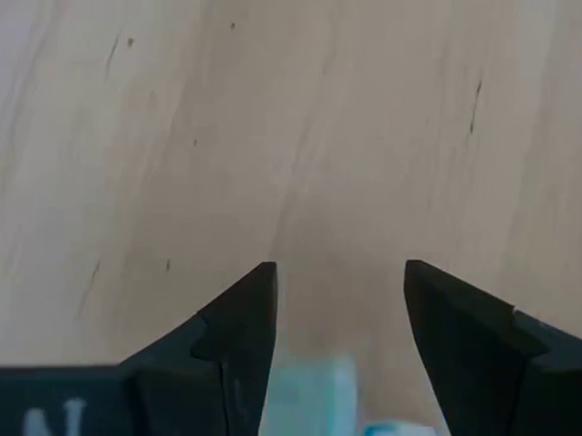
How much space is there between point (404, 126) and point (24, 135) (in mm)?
139

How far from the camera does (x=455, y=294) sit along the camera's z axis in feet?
0.27

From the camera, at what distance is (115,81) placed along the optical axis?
5.62 inches

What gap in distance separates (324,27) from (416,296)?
10.9cm

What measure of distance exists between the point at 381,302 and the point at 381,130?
0.07m

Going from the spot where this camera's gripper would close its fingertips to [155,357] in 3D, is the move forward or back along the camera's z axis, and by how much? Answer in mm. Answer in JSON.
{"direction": "back", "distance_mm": 49}

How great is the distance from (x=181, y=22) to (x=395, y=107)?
8.8 centimetres

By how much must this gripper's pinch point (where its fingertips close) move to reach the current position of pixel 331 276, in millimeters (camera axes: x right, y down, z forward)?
(1, 5, 39)

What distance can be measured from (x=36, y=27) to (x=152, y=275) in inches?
3.84

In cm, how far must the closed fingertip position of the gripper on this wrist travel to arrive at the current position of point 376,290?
4.5

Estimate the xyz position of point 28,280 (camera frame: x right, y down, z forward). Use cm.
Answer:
(-9.0, 2.1, 13.7)

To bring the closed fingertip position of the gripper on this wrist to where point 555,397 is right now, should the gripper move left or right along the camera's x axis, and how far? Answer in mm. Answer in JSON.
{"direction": "right", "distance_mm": 22}

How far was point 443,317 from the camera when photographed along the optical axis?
85 mm

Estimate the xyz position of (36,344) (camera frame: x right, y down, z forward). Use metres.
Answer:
(-0.087, 0.043, 0.137)

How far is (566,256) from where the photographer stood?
15.8 cm

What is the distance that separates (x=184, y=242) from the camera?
0.469 feet

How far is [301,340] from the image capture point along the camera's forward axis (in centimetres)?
14.6

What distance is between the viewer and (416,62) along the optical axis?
0.15 m

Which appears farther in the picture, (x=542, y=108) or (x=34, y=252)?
(x=542, y=108)

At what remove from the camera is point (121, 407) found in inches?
1.41

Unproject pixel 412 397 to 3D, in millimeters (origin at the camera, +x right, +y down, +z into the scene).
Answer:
(47, 69, 149)

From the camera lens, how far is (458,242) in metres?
0.15

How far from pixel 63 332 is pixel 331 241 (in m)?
0.10
